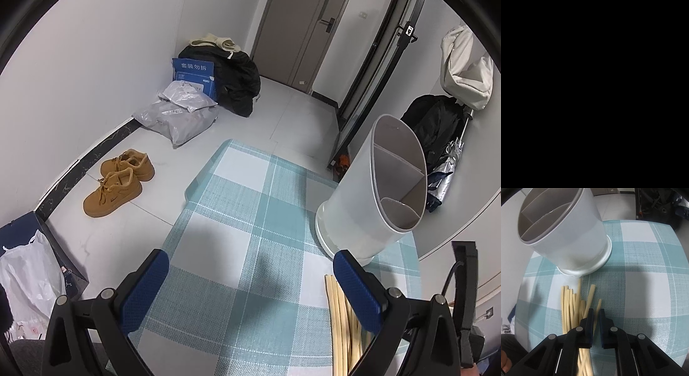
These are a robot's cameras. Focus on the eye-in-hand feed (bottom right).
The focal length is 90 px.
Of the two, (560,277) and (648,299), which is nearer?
(648,299)

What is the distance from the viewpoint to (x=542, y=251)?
0.09 meters

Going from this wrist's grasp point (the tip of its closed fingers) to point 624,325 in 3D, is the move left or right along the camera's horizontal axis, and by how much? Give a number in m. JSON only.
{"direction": "right", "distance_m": 0.039}

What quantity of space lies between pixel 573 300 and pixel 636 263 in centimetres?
12.3

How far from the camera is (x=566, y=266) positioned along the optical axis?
0.437ft

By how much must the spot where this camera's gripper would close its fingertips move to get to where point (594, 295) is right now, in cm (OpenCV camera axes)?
(-0.4, -2.5, 1.5)

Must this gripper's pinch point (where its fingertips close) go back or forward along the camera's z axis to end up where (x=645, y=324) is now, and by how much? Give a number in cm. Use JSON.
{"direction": "back", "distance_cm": 2.4}

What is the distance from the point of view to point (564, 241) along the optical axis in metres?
0.08

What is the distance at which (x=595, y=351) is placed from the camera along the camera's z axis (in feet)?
0.35

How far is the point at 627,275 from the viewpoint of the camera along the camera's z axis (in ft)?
0.45

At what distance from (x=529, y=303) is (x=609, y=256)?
0.717ft

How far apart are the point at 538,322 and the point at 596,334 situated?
0.13 metres

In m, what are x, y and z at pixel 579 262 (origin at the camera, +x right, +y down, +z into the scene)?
(-0.023, -0.029, 0.125)

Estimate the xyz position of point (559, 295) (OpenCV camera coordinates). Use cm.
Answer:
(-6.9, 2.6, 16.1)

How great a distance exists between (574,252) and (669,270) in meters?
0.16

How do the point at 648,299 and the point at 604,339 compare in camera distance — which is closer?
the point at 604,339

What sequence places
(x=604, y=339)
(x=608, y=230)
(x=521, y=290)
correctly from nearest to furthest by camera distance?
(x=604, y=339), (x=608, y=230), (x=521, y=290)

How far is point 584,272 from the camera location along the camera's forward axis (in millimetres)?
151

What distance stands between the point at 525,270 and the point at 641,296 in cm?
32.9

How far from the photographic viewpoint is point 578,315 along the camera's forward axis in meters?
0.13

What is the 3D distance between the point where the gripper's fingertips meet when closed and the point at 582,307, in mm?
25

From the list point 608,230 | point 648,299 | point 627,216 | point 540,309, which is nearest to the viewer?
point 648,299

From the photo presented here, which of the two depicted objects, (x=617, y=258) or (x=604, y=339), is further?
(x=617, y=258)

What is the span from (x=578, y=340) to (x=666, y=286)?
5.77 inches

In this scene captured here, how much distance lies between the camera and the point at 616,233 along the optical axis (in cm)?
17.7

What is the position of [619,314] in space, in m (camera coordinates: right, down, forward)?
(0.035, 0.046, 0.120)

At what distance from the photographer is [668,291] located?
10.6cm
